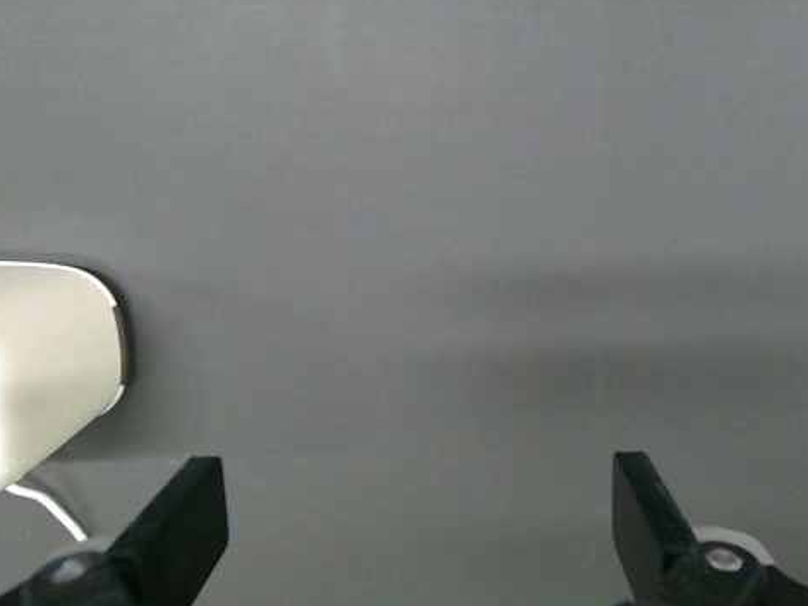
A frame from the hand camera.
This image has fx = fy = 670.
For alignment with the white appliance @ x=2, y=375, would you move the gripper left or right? left
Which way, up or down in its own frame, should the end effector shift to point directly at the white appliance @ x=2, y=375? down
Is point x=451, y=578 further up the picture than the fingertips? no
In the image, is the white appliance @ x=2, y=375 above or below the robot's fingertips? above
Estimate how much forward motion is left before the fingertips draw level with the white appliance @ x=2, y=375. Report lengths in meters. 0.251
